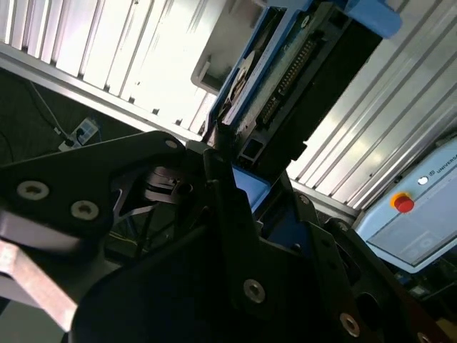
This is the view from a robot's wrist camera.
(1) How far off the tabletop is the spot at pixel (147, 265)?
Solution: 39.0 cm
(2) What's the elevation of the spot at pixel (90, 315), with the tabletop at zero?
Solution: 40.5 cm
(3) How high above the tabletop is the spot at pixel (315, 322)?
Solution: 39.5 cm
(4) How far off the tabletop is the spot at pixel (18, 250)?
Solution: 39.1 cm
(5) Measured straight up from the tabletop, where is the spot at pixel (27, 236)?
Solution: 38.9 cm
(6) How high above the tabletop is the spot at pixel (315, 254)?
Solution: 37.4 cm
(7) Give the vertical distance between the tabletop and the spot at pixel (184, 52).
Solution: 0.0 cm
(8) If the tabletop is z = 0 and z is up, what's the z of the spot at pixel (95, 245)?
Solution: 38.8 cm
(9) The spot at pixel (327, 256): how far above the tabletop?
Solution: 37.3 cm
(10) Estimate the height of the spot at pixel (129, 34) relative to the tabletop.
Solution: 0.0 cm
